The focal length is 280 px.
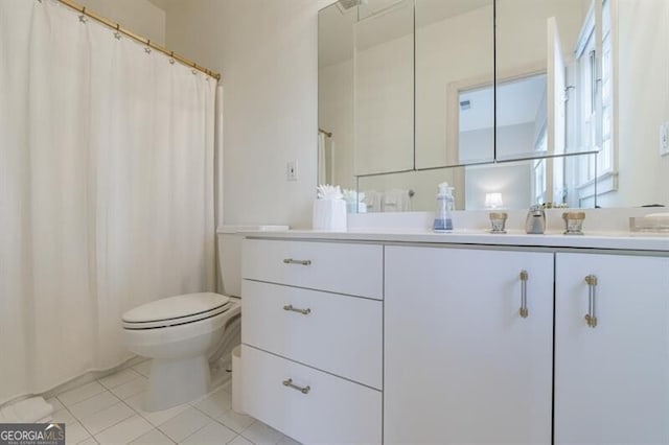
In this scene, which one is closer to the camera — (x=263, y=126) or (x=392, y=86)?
(x=392, y=86)

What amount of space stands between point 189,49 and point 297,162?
4.62 feet

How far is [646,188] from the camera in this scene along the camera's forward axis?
0.86 m

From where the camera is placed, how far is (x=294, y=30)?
1.56 meters

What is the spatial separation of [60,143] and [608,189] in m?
2.25

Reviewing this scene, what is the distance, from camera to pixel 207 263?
1.90 m

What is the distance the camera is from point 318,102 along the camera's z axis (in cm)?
149

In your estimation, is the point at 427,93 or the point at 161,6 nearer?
the point at 427,93

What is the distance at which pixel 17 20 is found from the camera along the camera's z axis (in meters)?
1.21

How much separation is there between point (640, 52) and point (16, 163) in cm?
237

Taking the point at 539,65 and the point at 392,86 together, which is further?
the point at 392,86

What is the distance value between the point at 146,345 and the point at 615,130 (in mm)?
1866

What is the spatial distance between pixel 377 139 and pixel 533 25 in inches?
27.5

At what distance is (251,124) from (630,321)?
5.94 ft

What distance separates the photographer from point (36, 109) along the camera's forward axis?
1.26 metres

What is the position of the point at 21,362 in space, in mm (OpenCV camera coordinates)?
(-1388, 623, 1254)

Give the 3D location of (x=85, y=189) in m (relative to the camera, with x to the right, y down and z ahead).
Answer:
(-1.26, -0.17, 1.42)

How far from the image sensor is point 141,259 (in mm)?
1611

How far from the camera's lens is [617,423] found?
0.58m

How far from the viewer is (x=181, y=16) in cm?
215

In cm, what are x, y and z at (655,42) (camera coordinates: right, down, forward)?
(97, -55, 86)

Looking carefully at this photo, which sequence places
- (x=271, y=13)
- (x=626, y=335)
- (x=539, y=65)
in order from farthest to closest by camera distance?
(x=271, y=13) > (x=539, y=65) > (x=626, y=335)

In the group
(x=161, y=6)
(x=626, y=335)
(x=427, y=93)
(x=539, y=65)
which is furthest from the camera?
(x=161, y=6)
